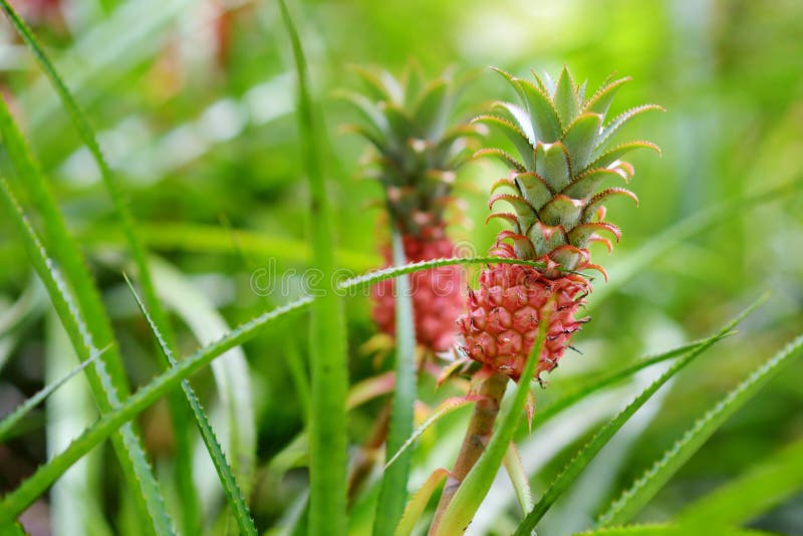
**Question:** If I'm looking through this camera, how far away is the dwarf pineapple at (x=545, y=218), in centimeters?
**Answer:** 47.2 centimeters.

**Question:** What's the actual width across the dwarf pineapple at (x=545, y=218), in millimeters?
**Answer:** 61 millimeters.

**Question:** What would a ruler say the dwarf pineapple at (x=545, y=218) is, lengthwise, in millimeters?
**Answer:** 140 millimeters.

